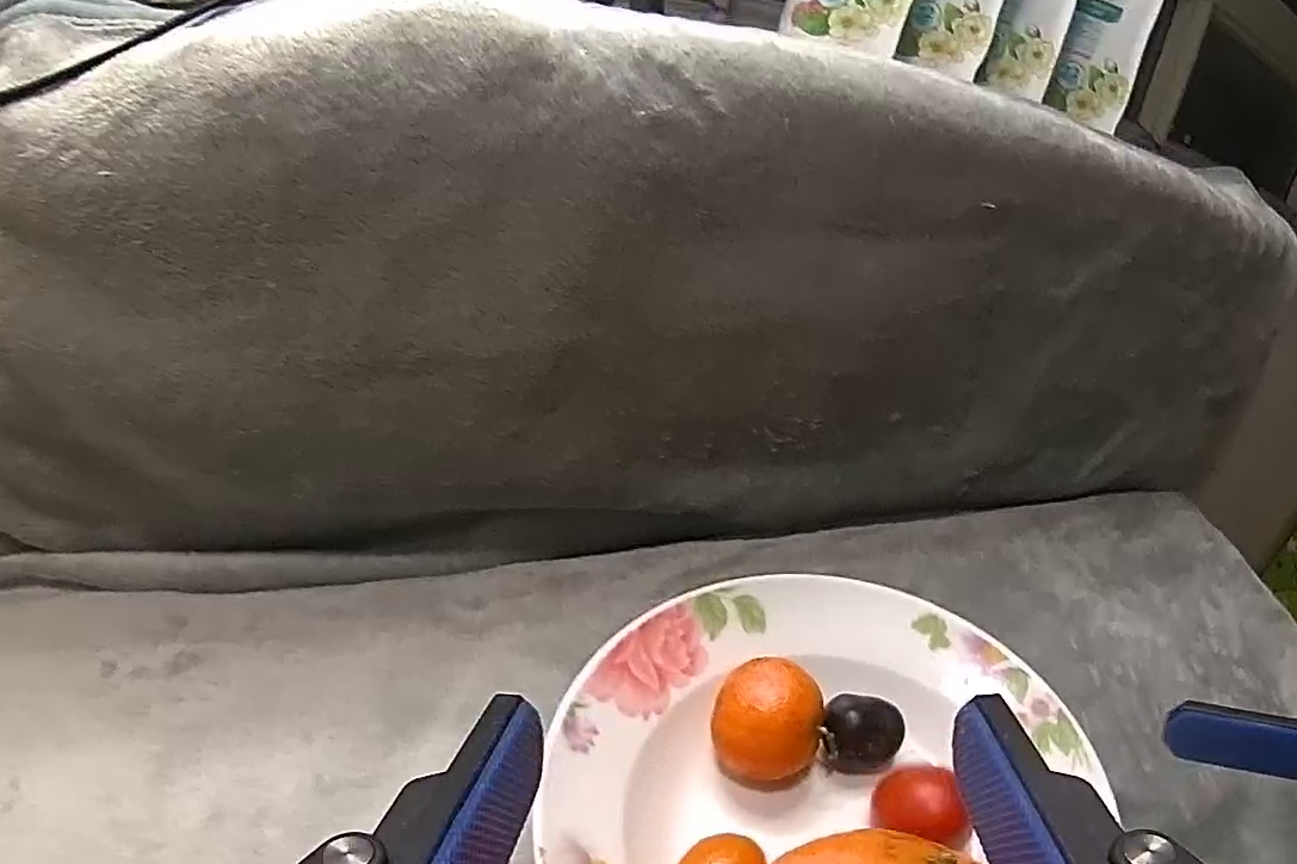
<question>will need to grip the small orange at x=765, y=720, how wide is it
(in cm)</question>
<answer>3.2 cm</answer>
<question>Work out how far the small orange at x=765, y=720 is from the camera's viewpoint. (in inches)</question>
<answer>8.1 in</answer>
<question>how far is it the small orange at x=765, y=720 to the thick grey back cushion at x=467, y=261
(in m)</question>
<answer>0.157 m</answer>
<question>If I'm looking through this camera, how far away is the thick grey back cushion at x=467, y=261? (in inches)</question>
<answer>7.5 in</answer>
